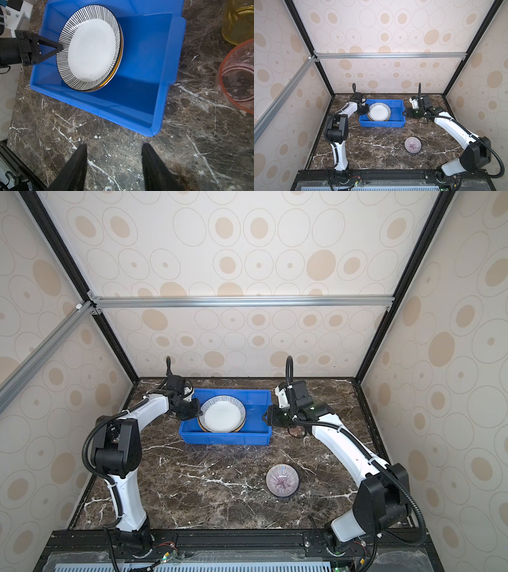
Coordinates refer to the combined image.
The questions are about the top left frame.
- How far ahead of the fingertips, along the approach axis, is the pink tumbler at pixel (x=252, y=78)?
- 11.6 cm or so.
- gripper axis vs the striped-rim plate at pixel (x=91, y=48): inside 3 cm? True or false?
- false
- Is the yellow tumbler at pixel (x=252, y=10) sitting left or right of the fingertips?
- For the yellow tumbler at pixel (x=252, y=10), it's right.
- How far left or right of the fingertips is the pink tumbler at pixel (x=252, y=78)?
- Around 22.7 cm to the right.
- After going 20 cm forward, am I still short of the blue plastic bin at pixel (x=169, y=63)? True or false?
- false
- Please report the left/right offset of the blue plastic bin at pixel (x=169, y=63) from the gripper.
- About 8.0 cm to the right.
